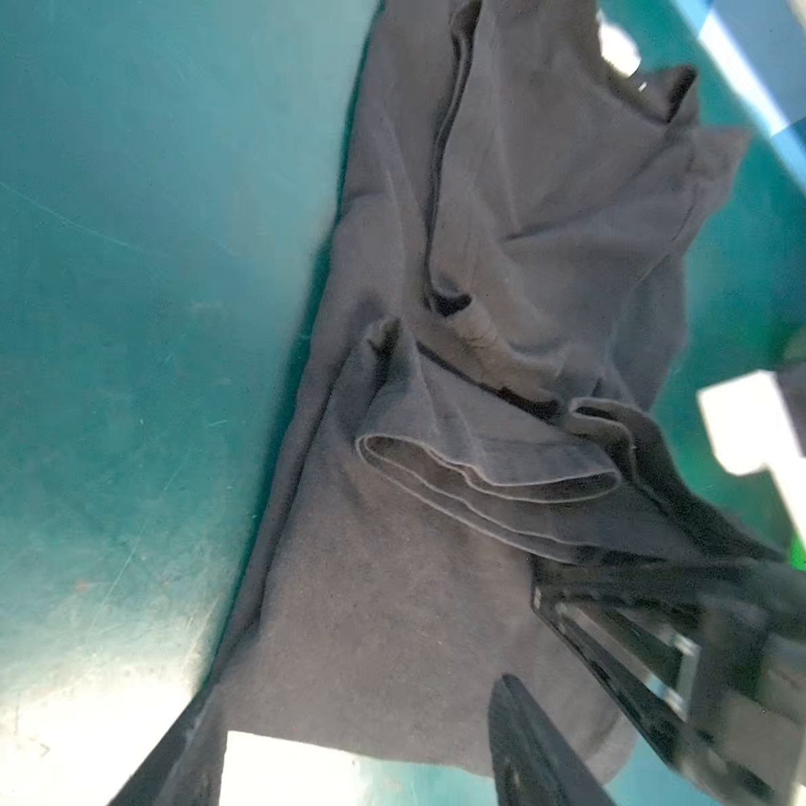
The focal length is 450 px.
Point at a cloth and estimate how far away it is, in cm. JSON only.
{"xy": [453, 432], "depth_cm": 18.3}
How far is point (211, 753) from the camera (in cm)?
7.9
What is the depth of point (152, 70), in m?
0.172
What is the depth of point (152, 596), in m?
0.171
